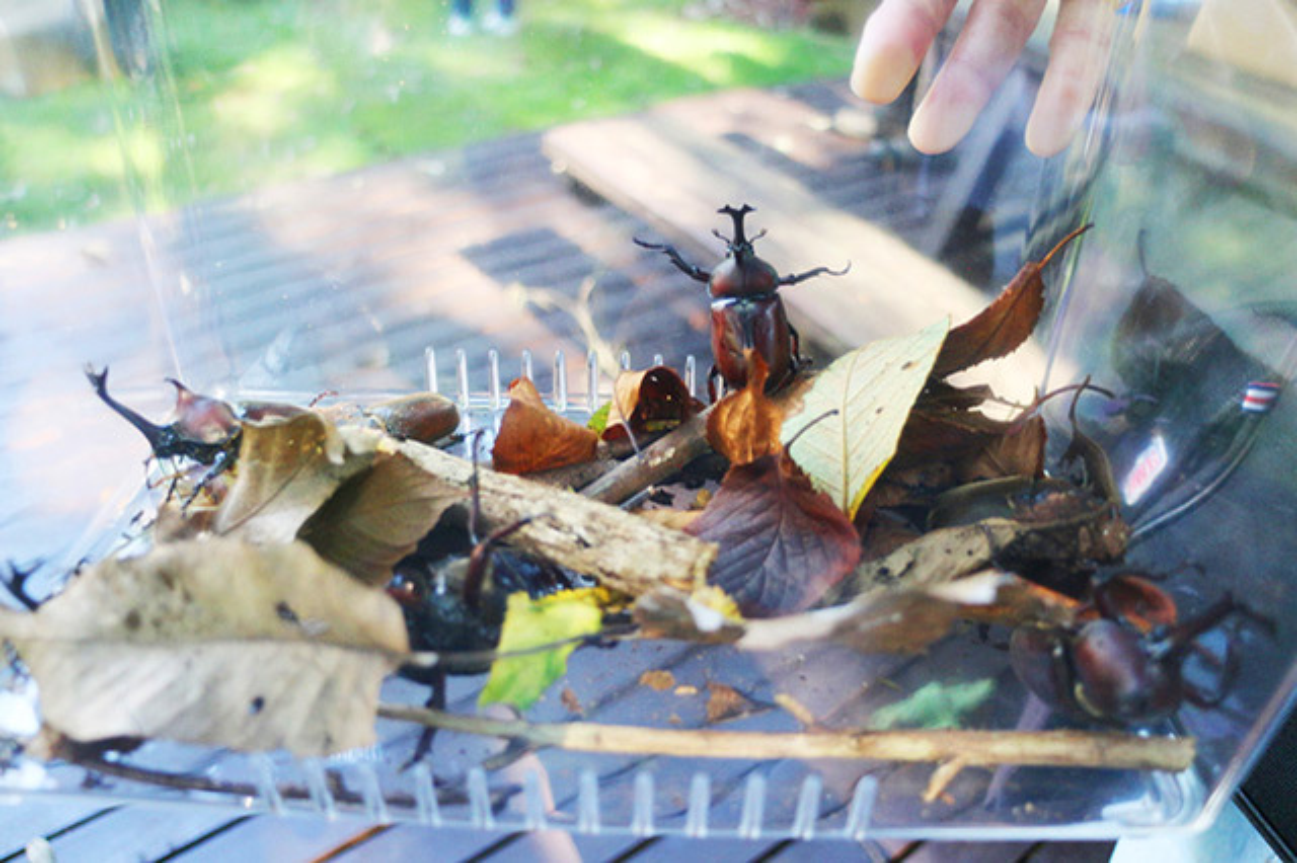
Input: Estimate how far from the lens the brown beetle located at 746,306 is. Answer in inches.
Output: Estimated at 16.9 in.
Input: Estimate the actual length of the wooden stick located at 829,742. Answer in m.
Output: around 0.211 m
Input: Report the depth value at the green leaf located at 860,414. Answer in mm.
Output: It's about 410 mm away.
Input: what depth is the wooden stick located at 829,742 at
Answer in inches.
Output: Around 15.1 in.
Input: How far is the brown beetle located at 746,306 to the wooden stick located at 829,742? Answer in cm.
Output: About 12.7 cm.
